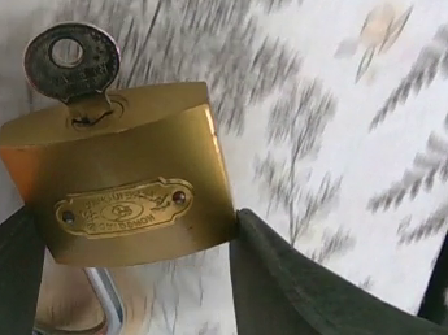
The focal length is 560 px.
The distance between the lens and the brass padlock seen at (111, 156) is 0.12m.
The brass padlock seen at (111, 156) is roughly 0.05m across.
